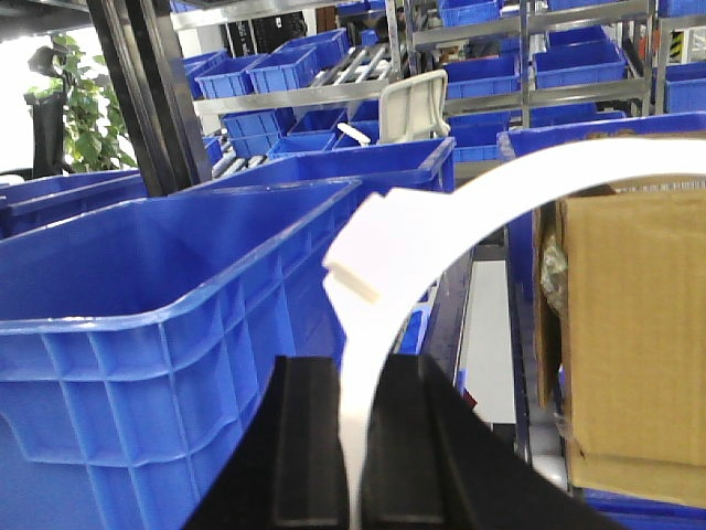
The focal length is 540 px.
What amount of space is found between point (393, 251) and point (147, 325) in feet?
0.60

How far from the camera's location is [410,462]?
8.4 cm

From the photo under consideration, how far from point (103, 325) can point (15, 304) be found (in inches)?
13.69

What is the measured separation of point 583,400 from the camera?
1.061 ft

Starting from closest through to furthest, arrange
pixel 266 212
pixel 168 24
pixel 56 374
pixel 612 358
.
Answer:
pixel 56 374, pixel 612 358, pixel 266 212, pixel 168 24

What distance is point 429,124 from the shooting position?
8.023 feet

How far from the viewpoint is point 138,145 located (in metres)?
0.94

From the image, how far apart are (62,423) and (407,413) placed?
25.3 cm

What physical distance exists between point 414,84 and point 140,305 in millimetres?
1853

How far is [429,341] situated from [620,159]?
0.45 meters

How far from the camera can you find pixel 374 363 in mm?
98

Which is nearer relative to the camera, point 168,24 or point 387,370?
point 387,370

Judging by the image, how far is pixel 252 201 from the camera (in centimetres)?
67.0

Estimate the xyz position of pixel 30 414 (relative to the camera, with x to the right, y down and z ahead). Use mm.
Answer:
(-168, 86, 284)

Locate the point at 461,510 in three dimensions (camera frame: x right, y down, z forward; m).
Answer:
(0.014, 0.034, 0.070)

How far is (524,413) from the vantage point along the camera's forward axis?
1.483 ft

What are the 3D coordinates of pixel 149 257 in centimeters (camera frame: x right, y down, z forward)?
(-26.8, 1.1, 71.3)

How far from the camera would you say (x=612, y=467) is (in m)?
0.34

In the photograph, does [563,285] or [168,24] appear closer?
[563,285]

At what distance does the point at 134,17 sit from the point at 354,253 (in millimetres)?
934

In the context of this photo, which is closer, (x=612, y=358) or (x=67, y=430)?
(x=67, y=430)

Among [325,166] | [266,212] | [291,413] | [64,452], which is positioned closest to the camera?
[291,413]

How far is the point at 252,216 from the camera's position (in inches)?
26.55
